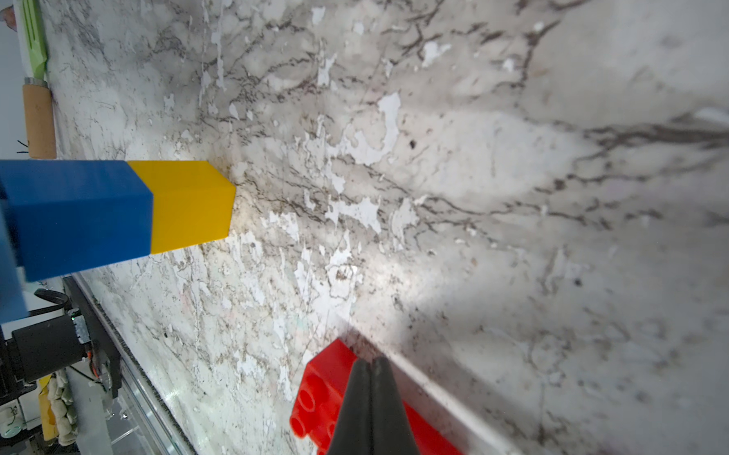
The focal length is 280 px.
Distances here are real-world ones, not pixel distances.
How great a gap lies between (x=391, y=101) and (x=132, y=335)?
0.38 metres

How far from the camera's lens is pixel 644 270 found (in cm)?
6.5

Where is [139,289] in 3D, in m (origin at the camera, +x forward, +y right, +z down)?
(0.269, -0.220, 0.056)

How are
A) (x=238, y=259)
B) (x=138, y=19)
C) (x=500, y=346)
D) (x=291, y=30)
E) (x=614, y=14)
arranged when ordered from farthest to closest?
1. (x=138, y=19)
2. (x=238, y=259)
3. (x=291, y=30)
4. (x=500, y=346)
5. (x=614, y=14)

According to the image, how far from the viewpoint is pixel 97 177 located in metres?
0.11

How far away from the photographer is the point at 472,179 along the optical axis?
0.08m

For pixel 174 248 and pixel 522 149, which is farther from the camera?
pixel 174 248

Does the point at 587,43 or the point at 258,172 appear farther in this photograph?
the point at 258,172

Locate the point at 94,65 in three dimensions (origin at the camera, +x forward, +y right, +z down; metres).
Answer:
(0.241, -0.242, -0.135)

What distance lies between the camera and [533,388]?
83 millimetres

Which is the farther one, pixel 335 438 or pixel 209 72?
pixel 209 72

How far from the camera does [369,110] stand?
0.319 ft

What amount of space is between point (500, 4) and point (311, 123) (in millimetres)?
73

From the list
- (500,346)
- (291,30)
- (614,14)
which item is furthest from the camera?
(291,30)

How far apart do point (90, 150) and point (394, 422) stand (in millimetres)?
387

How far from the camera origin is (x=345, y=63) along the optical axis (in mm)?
99

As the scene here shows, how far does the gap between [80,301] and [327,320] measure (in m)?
0.47

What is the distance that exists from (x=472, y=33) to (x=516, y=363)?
0.298 ft

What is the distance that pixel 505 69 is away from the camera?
0.240 ft

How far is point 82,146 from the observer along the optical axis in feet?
0.98

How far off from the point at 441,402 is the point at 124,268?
33.4 cm

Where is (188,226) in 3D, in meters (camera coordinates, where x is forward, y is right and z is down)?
(0.138, -0.089, -0.001)

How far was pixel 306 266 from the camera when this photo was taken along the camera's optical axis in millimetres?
129
